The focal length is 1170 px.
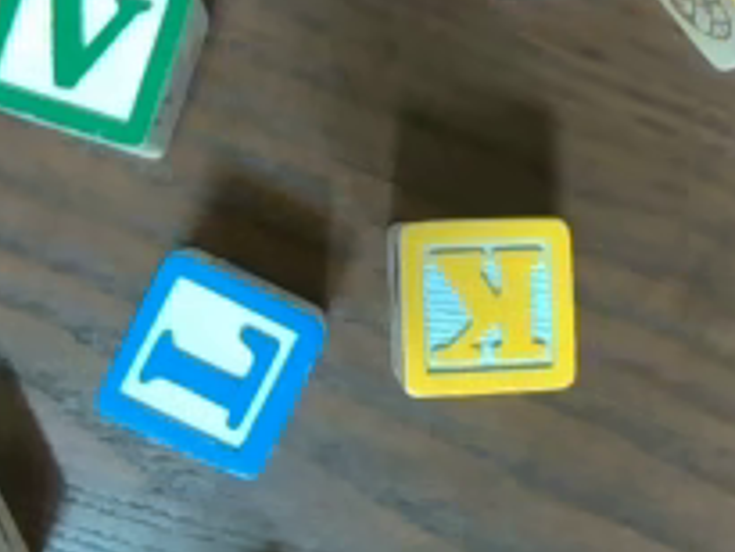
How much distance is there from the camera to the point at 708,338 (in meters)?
0.235

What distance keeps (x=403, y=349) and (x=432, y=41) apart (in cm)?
6.5

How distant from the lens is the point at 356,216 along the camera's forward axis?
0.230 m

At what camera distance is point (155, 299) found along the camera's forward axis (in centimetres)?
19.9

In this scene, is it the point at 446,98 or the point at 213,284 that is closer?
the point at 213,284

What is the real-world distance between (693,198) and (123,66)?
11.5cm

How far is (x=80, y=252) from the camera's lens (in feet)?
0.747

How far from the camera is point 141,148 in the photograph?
20.4 cm

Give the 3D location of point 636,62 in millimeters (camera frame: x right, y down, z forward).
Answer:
(55, -43, 231)

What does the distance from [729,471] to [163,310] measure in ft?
0.393

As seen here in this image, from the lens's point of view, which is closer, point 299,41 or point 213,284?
point 213,284

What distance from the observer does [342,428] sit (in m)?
0.232

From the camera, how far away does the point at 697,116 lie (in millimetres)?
232

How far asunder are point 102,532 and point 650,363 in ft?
0.369

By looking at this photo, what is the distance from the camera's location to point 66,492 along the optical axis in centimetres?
23.0

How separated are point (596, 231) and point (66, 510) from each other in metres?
0.117

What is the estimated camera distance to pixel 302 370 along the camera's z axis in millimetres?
201

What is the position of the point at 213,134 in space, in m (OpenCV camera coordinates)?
(-0.029, -0.028, 0.228)

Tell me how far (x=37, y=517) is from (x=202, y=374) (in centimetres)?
5.5

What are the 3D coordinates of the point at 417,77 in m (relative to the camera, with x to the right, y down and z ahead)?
(0.010, -0.039, 0.229)
